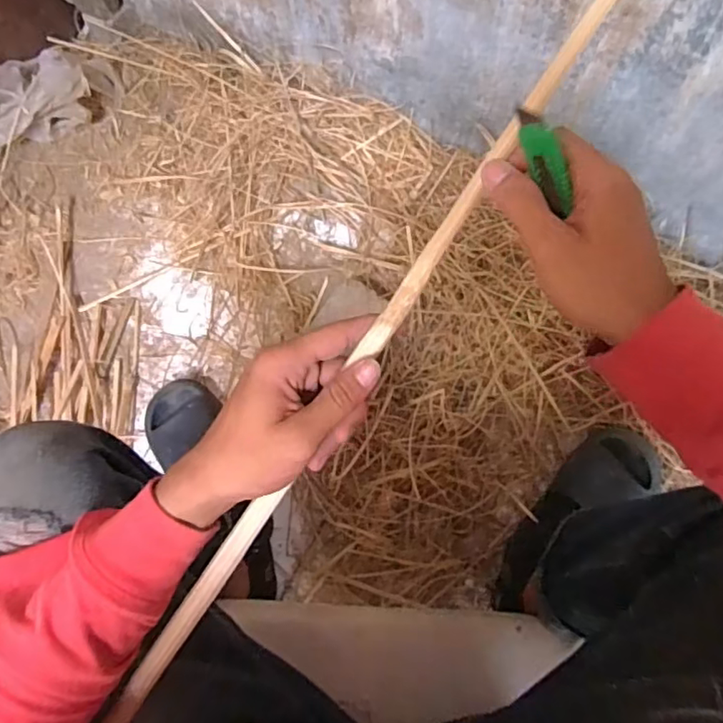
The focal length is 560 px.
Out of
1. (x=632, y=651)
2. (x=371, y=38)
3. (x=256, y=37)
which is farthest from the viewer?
(x=256, y=37)

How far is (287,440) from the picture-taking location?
0.330 m

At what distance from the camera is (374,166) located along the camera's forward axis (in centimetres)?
97.0

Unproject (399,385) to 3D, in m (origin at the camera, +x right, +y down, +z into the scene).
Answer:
(0.060, 0.034, 0.896)

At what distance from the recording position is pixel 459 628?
631mm

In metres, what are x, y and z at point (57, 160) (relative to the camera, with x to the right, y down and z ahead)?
(-0.564, -0.378, 1.024)

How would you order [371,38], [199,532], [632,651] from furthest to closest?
[371,38], [632,651], [199,532]

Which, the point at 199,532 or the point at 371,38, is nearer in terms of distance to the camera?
the point at 199,532

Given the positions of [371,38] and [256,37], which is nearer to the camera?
[371,38]

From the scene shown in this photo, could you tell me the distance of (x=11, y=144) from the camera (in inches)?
39.83

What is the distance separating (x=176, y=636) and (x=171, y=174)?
830 millimetres

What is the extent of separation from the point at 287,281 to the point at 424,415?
0.330m

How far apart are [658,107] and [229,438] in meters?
0.665

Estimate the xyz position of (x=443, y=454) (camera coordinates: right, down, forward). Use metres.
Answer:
(0.120, 0.132, 0.833)

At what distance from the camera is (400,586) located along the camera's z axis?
825 millimetres

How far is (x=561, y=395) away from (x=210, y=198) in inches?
26.52

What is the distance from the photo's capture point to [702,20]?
1.808 ft

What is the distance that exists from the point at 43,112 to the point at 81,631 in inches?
37.81

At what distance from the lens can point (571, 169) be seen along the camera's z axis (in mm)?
312

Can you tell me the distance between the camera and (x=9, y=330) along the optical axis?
955 millimetres

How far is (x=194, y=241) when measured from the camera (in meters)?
0.969

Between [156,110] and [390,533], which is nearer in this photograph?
[390,533]

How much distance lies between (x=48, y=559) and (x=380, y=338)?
256 mm
